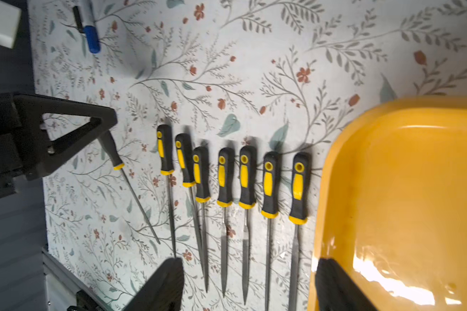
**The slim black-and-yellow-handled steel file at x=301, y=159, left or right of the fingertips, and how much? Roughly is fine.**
right: 4 cm

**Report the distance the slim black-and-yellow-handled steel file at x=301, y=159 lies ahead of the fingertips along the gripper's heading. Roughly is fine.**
roughly 12 cm

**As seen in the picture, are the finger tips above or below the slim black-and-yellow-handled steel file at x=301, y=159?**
below

